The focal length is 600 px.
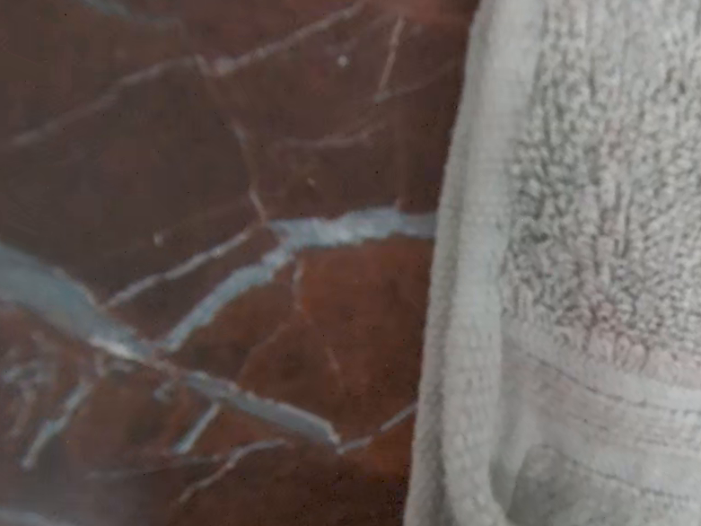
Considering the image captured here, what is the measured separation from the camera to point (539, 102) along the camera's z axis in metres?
0.08

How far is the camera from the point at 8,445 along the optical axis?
0.09 meters

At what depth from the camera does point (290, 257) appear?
8.5 cm

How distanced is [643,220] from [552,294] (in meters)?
0.02

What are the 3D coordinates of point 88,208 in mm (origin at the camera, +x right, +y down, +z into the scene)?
(-28, -5, 84)

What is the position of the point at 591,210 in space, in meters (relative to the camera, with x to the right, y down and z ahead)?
(0.034, -0.007, 0.082)

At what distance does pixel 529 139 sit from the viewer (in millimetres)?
84

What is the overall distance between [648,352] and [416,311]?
35 mm

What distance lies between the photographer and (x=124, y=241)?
0.08m

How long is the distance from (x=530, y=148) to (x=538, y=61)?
0.036 feet

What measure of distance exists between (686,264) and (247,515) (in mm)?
69

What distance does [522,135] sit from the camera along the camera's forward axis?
0.275ft

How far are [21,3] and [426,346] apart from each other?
56mm

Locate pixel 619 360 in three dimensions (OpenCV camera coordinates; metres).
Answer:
(0.040, 0.013, 0.083)

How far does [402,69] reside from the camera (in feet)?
0.28

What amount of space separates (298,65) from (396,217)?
0.068ft

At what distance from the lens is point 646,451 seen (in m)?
0.08

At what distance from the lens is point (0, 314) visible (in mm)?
84
